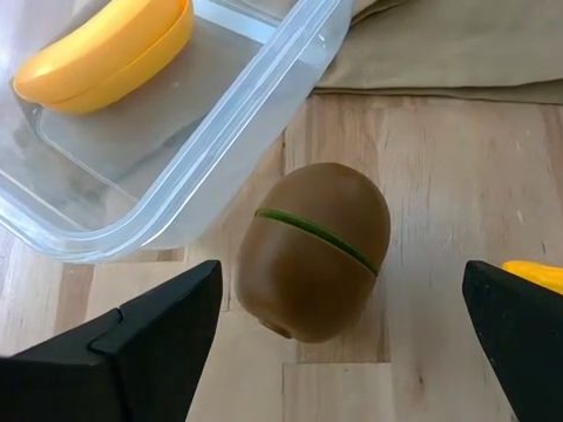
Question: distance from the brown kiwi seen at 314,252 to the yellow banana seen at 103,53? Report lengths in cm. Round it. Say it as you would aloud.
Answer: Fourteen centimetres.

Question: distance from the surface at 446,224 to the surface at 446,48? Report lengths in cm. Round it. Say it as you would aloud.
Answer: Nine centimetres.

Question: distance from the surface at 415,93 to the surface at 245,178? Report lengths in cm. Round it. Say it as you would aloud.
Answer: Nine centimetres.

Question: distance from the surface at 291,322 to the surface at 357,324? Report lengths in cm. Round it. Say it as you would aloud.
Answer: Four centimetres.

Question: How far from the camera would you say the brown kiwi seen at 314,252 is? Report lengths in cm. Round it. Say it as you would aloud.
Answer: Twelve centimetres.

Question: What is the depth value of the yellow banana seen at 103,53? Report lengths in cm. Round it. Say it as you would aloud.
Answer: Eighteen centimetres.

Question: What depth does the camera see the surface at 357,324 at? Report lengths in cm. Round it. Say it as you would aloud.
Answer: Sixteen centimetres.

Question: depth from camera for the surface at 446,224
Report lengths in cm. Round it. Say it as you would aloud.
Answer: Sixteen centimetres.

